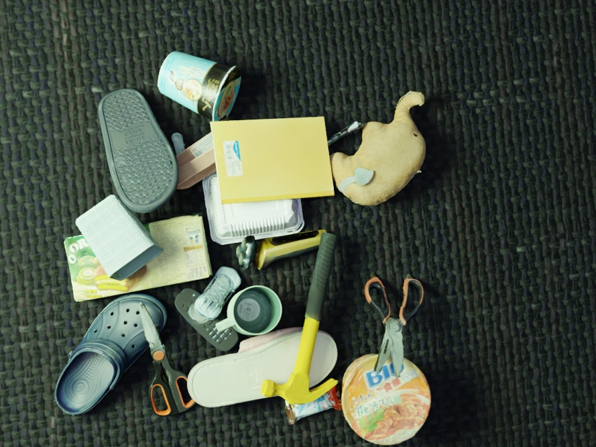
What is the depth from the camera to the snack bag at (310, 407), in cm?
111.2
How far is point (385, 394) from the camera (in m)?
1.018
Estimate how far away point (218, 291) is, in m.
1.079
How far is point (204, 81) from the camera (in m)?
1.028
